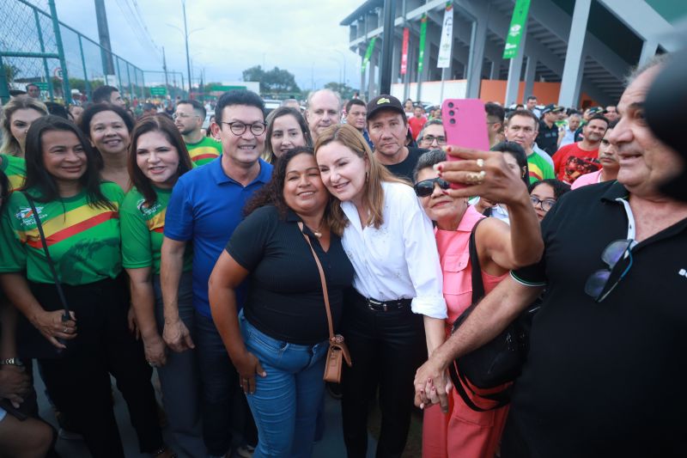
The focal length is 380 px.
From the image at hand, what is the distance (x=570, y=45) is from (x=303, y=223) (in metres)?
16.6

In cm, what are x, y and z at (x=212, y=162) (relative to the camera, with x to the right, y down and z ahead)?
(-85, -43, 246)

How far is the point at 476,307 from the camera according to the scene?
5.76ft

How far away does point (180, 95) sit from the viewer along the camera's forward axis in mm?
38594

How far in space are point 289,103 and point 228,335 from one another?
21.9 feet

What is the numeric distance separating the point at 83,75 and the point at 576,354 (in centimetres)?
1124

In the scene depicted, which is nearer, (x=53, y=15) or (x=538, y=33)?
(x=53, y=15)

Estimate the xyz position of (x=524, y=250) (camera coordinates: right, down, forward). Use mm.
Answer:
(669, 79, 1396)

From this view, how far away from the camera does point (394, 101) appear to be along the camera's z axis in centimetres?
368

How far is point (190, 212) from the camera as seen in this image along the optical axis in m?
2.30

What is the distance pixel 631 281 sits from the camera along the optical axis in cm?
122

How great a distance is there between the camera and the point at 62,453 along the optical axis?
283 centimetres

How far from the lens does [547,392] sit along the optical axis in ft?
4.74

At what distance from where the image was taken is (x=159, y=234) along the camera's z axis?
7.97ft

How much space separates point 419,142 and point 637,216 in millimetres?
3702

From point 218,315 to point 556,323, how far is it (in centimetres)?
158

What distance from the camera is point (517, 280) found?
63.6 inches

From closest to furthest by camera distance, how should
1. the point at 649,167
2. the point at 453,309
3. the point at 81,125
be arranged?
the point at 649,167, the point at 453,309, the point at 81,125

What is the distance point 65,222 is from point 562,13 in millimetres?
23351

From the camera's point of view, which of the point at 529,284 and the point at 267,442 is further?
the point at 267,442

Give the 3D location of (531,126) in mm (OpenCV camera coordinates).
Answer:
(2274, -1238, 4574)

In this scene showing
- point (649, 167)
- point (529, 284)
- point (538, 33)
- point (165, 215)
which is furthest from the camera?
point (538, 33)

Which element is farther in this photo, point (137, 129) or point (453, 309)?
point (137, 129)
